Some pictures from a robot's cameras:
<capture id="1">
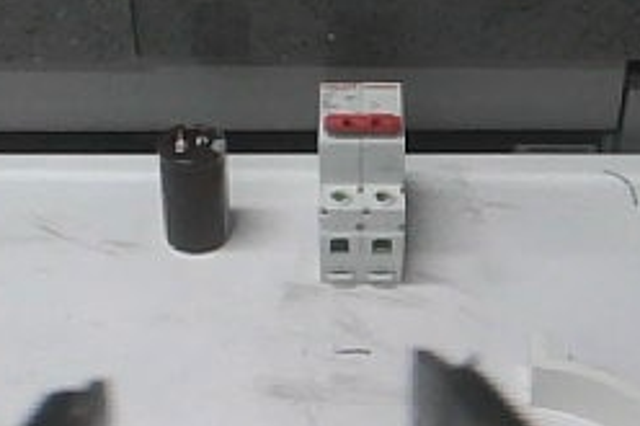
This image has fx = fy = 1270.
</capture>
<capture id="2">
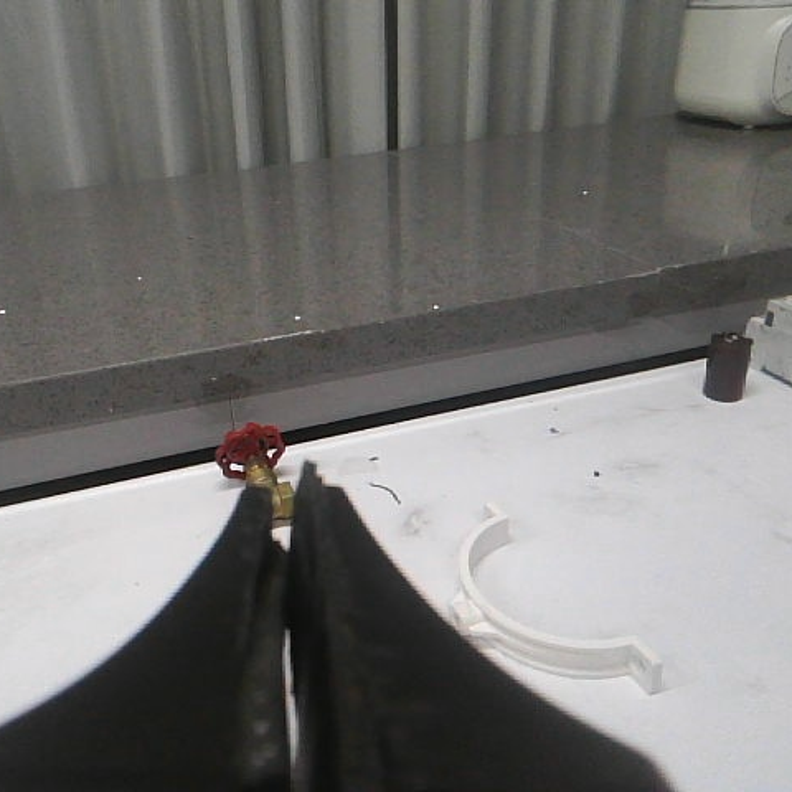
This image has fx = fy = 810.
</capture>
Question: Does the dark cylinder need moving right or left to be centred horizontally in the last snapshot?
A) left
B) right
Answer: A) left

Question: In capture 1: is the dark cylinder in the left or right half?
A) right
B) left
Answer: B) left

